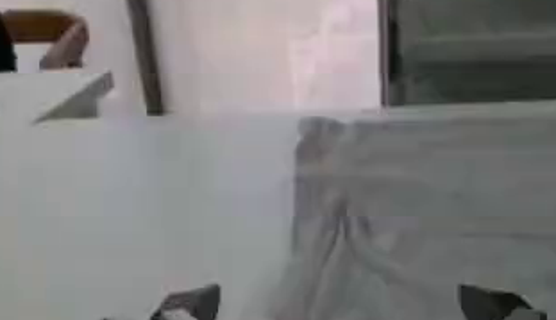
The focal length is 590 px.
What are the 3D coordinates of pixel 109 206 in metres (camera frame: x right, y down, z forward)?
(-0.108, 0.030, 0.387)

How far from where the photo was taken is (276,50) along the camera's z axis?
67.82 inches

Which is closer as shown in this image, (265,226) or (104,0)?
(265,226)

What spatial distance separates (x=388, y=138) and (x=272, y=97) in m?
1.351

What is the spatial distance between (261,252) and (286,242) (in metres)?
0.016

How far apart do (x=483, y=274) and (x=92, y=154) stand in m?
0.322

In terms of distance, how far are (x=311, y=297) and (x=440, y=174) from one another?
0.150 metres

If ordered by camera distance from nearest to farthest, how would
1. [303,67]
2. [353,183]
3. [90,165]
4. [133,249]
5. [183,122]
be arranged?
1. [133,249]
2. [353,183]
3. [90,165]
4. [183,122]
5. [303,67]

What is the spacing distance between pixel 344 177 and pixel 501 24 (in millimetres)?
802

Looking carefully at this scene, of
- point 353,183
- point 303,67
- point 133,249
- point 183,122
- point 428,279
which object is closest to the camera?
point 428,279

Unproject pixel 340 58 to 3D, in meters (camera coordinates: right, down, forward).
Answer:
(0.182, -0.294, 1.695)

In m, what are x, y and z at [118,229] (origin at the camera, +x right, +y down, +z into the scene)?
(-0.094, 0.042, 0.357)

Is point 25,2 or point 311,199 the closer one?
point 311,199

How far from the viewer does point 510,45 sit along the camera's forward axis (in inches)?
38.19

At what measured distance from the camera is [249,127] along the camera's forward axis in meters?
0.497

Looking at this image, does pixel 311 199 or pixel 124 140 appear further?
pixel 124 140

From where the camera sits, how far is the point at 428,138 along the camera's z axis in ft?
1.437

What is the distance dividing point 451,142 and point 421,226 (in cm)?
12.4

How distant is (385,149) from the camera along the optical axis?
1.400ft

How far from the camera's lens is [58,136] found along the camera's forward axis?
0.526 meters

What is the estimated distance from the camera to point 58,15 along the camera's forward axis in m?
1.622

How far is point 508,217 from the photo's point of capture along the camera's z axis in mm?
323

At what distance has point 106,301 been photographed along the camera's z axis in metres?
0.291
